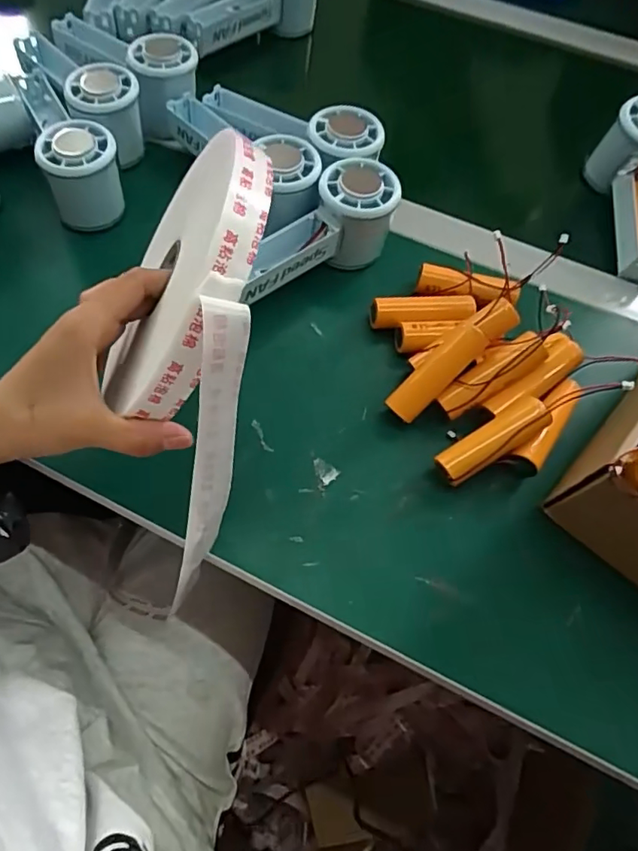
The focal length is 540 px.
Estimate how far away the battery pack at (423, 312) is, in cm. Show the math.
Edges: (370, 314), (476, 308)
True span ≈ 7.8 cm
Apparent span = √((476 − 370)² + (314 − 308)²) = 106 px
Depth = focal length × true span / apparent span = 540 × 7.8 / 106 = 39.7 cm
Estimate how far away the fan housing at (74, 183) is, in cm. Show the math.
Edges: (79, 120), (79, 232)
True span ≈ 8.7 cm
Apparent span = 232 − 120 = 112 px
Depth = focal length × true span / apparent span = 540 × 8.7 / 112 = 41.9 cm
